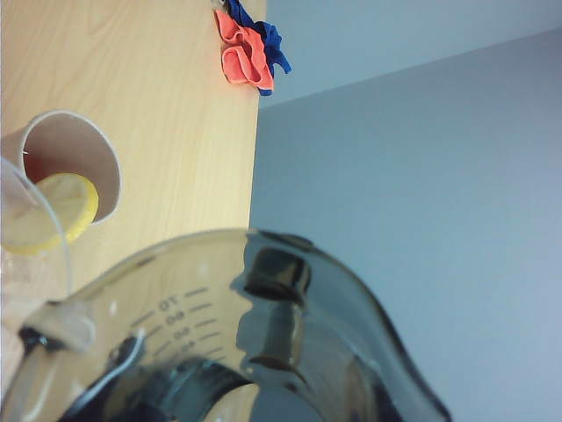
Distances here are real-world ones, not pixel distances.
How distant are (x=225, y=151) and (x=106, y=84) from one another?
10.15 inches

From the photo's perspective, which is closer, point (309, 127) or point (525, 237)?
point (525, 237)

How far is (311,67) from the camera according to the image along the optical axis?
6.997ft

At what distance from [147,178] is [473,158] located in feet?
5.154

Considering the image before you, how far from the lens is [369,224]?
1.763m

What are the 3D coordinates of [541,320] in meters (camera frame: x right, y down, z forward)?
(0.840, 0.364, 1.318)

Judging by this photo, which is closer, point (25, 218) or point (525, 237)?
point (25, 218)

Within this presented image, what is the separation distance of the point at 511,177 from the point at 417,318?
677 millimetres

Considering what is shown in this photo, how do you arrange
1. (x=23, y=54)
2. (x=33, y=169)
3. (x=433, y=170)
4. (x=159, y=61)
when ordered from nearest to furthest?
1. (x=33, y=169)
2. (x=23, y=54)
3. (x=159, y=61)
4. (x=433, y=170)

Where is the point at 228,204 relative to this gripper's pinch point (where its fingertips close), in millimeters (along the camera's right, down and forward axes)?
(-84, -46, 548)

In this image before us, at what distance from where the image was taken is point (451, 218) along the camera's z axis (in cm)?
161.4

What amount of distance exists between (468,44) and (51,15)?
199.2 centimetres

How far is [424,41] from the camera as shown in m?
1.928

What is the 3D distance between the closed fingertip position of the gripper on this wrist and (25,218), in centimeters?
19.0

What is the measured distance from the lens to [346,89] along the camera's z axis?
2228 mm

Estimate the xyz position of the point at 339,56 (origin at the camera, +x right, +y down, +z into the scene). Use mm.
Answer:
(273, -784, 2054)

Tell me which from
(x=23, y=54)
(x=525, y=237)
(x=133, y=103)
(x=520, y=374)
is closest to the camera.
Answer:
(x=23, y=54)

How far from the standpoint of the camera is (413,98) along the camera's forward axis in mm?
1995

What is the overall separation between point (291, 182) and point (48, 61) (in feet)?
5.659

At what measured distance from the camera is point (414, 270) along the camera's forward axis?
5.164ft

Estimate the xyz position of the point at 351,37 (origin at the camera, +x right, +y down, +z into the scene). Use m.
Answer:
(0.317, -0.832, 1.938)

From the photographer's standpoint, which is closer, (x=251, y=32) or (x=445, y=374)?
(x=251, y=32)

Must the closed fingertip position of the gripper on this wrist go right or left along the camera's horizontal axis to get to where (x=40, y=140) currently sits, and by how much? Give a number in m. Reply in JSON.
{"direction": "left", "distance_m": 0.159}

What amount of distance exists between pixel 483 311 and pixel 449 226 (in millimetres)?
353

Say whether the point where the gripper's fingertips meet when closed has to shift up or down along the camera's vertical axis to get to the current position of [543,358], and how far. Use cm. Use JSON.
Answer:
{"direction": "down", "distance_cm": 43.4}

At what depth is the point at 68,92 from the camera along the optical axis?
37.6cm

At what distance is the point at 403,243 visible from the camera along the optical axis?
1652 mm
